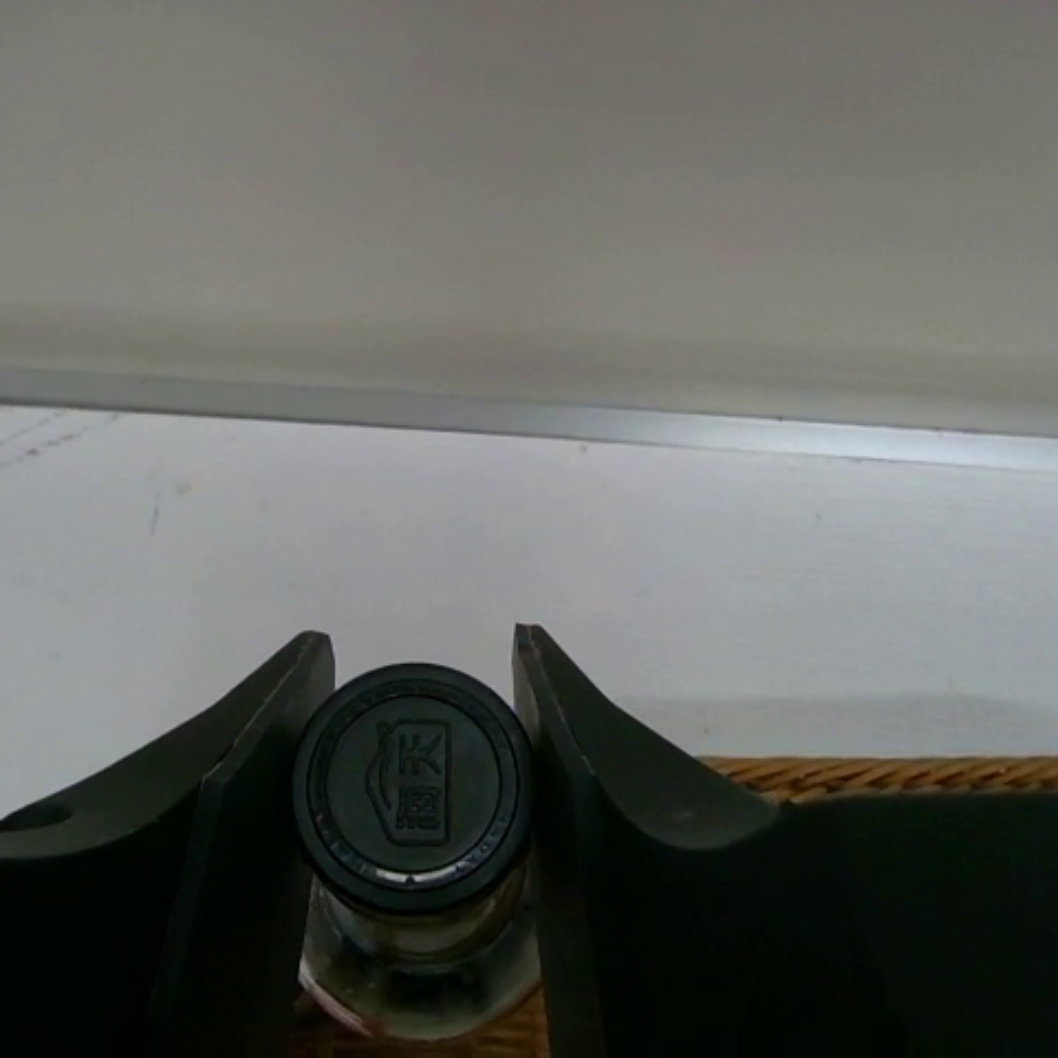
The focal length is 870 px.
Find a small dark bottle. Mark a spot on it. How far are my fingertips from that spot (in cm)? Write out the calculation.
Where the fingertips would meet: at (422, 649), depth ≈ 14.9 cm
Small dark bottle: at (415, 759), depth ≈ 10.7 cm
Ahead = object depth − fingertip depth = 10.7 − 14.9 = -4.2 cm
Right of the fingertips ≈ 0.1 cm
Down from the fingertips ≈ 0.8 cm
Straight-line distance = √(ahead² + right² + down²) = √((-4.2)² + 0.1² + 0.8²) = 4.3 cm
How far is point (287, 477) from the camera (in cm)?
46.4
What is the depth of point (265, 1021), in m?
0.091
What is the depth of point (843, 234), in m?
0.345
